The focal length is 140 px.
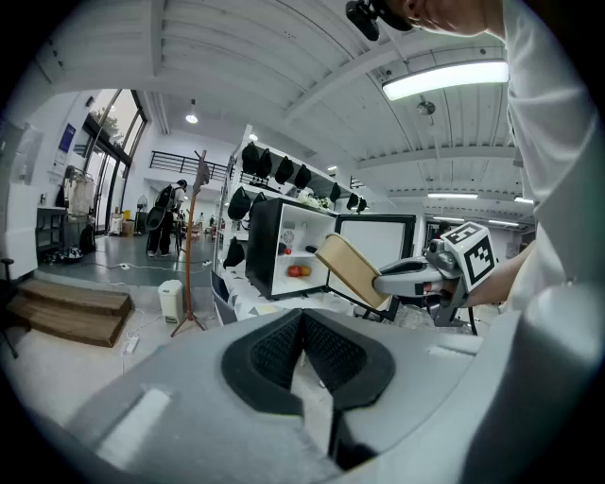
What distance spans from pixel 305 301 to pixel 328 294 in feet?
0.615

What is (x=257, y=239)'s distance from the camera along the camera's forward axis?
75.1 cm

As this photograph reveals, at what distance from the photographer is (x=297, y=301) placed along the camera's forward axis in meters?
0.703

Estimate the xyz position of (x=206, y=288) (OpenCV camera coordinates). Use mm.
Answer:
(-1316, 671, 1701)

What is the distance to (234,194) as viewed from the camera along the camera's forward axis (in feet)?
3.426

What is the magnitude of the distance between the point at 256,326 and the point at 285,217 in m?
0.822

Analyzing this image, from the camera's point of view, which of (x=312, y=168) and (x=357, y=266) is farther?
(x=312, y=168)

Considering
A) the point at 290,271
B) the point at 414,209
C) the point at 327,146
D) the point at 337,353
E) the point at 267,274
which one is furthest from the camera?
the point at 414,209

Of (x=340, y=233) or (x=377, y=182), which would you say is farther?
(x=377, y=182)

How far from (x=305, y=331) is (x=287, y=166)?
1410 millimetres

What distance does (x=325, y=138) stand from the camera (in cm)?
242.5

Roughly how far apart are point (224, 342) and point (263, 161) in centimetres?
134.7

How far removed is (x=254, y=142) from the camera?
3.600 feet

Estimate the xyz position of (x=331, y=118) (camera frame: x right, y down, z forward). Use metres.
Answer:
(0.461, -1.922, 1.827)

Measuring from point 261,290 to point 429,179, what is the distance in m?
4.381

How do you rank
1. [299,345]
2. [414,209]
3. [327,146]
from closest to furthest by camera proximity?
[299,345]
[327,146]
[414,209]

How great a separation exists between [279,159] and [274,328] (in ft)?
5.089

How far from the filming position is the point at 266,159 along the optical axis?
1.156m

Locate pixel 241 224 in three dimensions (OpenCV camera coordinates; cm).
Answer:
(-51.1, -13.3, 114.9)

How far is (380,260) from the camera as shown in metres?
0.604

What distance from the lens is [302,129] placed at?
2.176 m

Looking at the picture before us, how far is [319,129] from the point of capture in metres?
2.117

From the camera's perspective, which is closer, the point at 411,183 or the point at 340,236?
the point at 340,236
